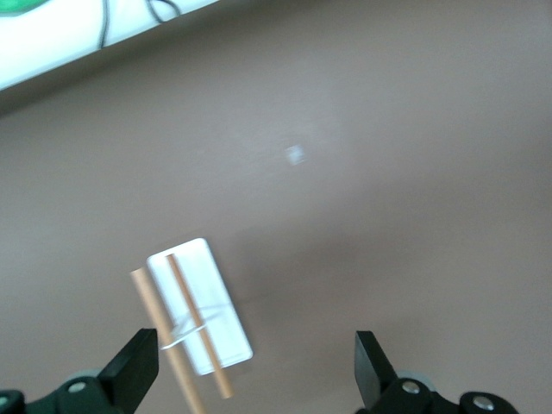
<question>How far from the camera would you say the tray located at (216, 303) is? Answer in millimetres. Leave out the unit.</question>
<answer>595</answer>
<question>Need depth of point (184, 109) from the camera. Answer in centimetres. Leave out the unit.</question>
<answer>56.2</answer>
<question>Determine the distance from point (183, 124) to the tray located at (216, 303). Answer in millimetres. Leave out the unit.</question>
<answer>316</answer>
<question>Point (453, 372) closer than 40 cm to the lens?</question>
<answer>no</answer>
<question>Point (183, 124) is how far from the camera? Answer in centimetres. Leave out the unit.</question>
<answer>56.4</answer>
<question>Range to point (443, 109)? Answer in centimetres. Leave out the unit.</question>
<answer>55.8</answer>
